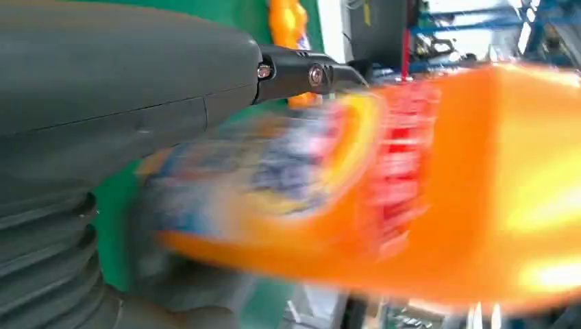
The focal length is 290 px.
Operator: Tell me the depth offset from point (x=287, y=40) to point (x=350, y=57). Tell me briefly.
Robot: Something like 0.493 m.
Operator: what's the real distance point (x=287, y=40) to point (x=350, y=57)
Tell me briefly.
Robot: roughly 0.555 m
